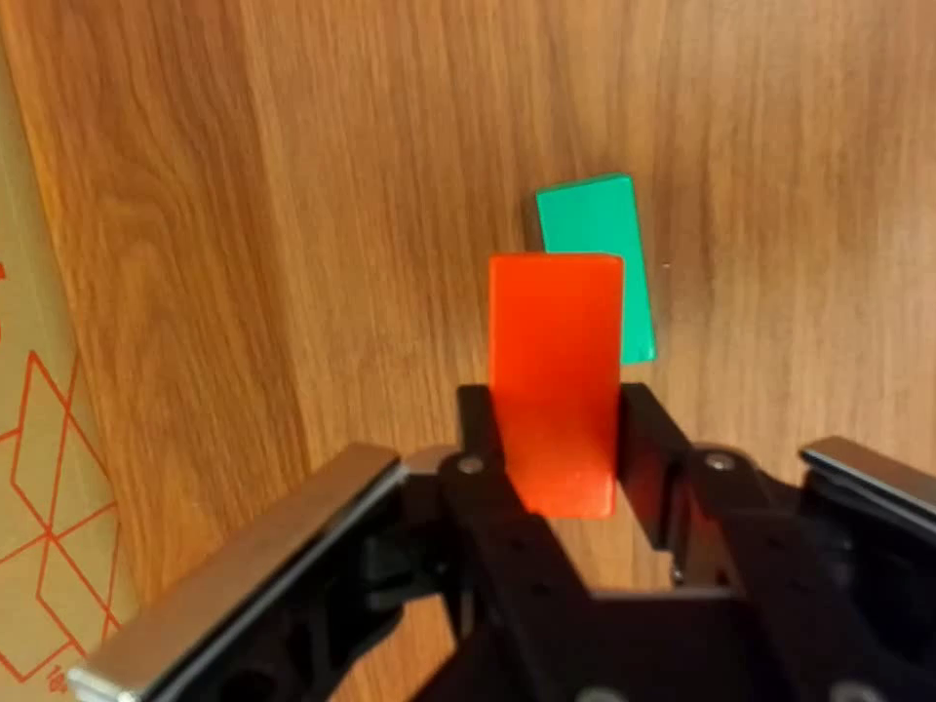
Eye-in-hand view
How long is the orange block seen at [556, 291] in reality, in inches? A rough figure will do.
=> 2 inches.
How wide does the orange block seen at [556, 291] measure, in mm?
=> 28 millimeters.
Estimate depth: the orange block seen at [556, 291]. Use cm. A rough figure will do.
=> 15 centimeters.
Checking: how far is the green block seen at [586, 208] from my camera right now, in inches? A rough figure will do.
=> 10 inches.
